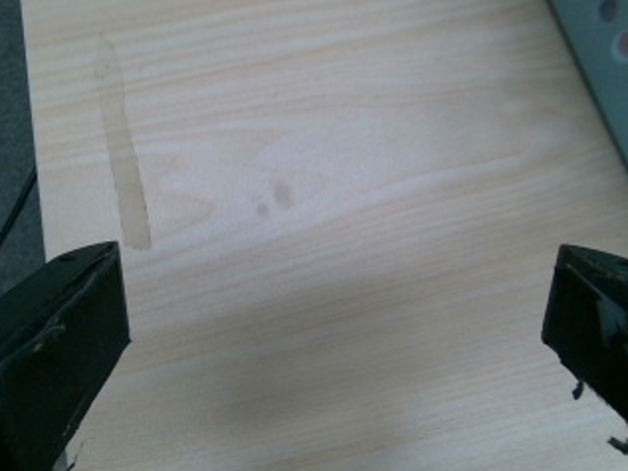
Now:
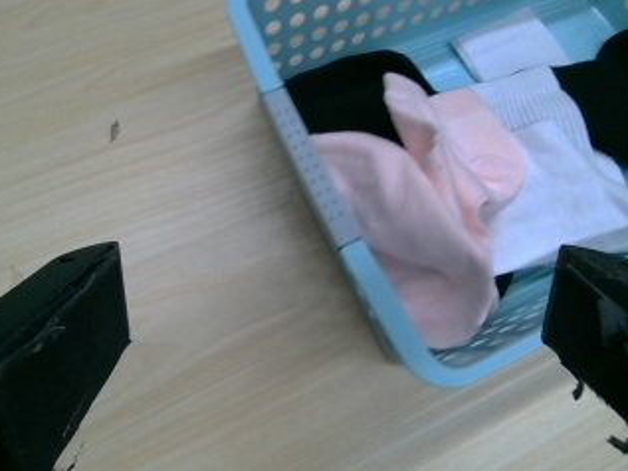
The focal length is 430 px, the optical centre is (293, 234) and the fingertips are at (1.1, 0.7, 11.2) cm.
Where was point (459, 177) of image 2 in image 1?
out of view
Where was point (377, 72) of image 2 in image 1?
out of view
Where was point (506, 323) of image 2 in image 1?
out of view
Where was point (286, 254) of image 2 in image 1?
[510, 78]
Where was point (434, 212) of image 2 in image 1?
out of view
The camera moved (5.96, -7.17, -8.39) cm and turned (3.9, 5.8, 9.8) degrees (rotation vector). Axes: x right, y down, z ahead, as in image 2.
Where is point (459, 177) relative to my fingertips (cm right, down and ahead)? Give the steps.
Same point in image 1: out of view, so can't triangulate
Depth by eye ≈ 22.8 cm
Right of the camera = (x - centre x) * depth / focal length = (459 - 293) * 22.8 / 430 = 8.8 cm
Down from the camera = (y - centre y) * depth / focal length = (177 - 234) * 22.8 / 430 = -3.0 cm
Offset = (right, down, depth) - fingertips = (8.8, -3.0, 22.8) - (1.1, 0.7, 11.2) = (7.7, -3.7, 11.6) cm
Between the fingers? no
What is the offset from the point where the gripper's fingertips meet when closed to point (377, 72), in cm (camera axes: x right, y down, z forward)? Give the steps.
Same point in image 1: out of view, so can't triangulate
Depth by eye ≈ 28.2 cm
Right of the camera = (x - centre x) * depth / focal length = (377 - 293) * 28.2 / 430 = 5.5 cm
Down from the camera = (y - centre y) * depth / focal length = (72 - 234) * 28.2 / 430 = -10.6 cm
Offset = (right, down, depth) - fingertips = (5.5, -10.6, 28.2) - (1.1, 0.7, 11.2) = (4.4, -11.3, 17.0) cm
Between the fingers? no
